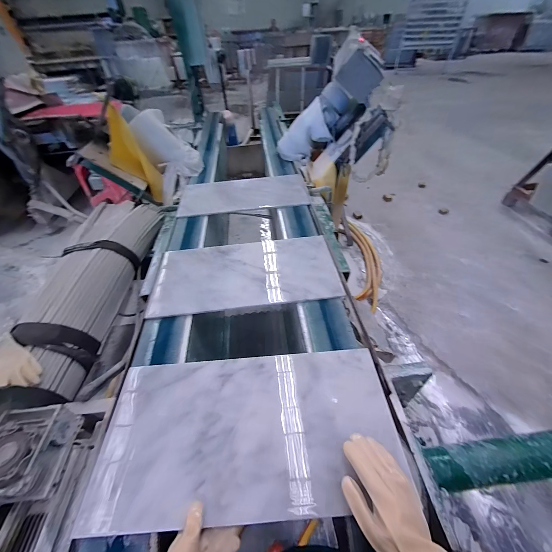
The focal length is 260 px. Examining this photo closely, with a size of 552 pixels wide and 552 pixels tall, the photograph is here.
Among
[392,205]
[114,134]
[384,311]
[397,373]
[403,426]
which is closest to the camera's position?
[403,426]

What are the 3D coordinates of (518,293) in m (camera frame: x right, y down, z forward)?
(1.609, 0.116, 1.706)

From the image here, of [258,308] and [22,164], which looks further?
[22,164]

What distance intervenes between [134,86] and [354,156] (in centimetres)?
156.2

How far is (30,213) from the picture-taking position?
1.993m

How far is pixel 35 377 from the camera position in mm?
711

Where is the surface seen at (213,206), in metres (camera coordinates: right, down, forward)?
(-0.285, -0.321, 1.182)

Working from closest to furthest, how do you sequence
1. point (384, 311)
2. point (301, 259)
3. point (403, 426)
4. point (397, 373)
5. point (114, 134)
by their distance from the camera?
point (403, 426)
point (397, 373)
point (301, 259)
point (114, 134)
point (384, 311)

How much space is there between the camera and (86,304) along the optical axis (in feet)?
2.977

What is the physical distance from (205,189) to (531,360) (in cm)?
196.9

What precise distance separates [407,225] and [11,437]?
8.802 feet

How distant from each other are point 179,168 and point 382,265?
1496mm

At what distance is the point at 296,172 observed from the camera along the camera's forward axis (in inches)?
55.09

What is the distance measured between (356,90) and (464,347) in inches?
57.89

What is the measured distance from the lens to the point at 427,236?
7.480ft

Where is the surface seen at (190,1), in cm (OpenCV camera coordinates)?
(-54.5, -175.5, 164.7)

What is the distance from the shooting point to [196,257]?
3.076 feet

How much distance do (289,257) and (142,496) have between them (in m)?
0.705

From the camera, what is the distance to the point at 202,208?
1.174 m

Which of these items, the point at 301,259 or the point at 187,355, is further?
the point at 301,259

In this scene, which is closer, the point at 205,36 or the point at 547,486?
the point at 547,486

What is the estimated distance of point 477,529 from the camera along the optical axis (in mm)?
958

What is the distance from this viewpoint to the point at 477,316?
63.91 inches
